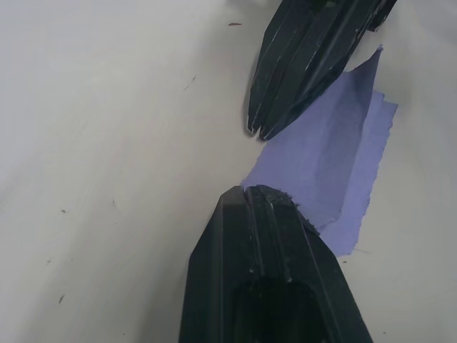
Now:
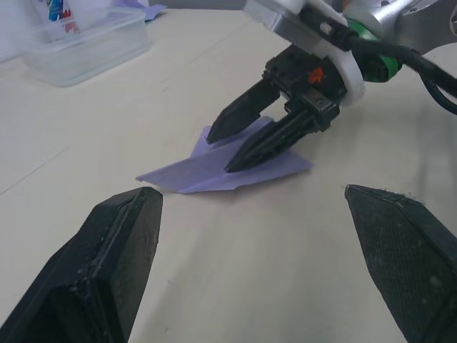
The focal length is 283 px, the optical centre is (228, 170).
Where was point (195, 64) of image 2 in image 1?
out of view
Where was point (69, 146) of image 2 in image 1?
out of view
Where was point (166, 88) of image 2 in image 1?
out of view
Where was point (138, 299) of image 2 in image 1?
on the gripper
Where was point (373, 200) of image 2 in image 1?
on the gripper
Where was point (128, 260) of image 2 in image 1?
on the gripper
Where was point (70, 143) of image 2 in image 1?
out of view
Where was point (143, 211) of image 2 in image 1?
on the gripper
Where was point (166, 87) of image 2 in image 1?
out of view
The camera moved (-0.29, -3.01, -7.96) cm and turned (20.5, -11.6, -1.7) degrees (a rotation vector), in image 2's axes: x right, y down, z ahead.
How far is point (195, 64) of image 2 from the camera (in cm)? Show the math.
Same point in image 1: out of view, so can't triangulate
Estimated depth: about 47.8 cm
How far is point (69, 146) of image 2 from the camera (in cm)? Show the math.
Same point in image 1: out of view, so can't triangulate
Estimated depth: about 32.7 cm
